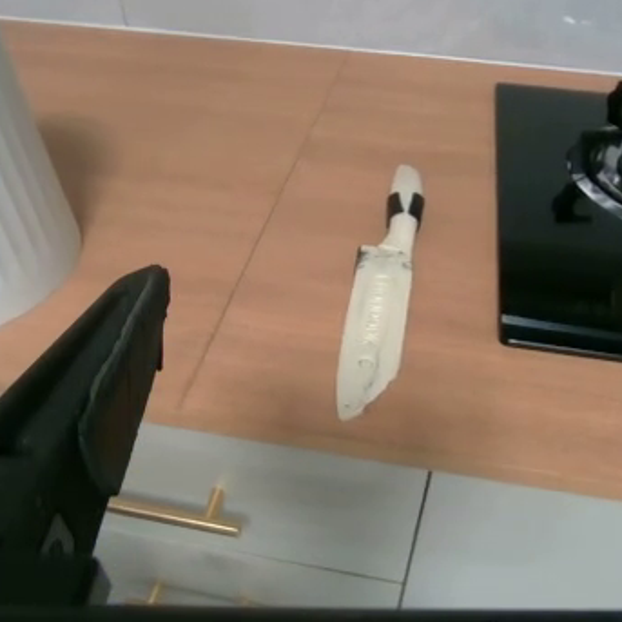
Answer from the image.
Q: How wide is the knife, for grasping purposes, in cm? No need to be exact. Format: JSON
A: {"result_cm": 4}
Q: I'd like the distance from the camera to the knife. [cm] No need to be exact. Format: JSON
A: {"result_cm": 40}
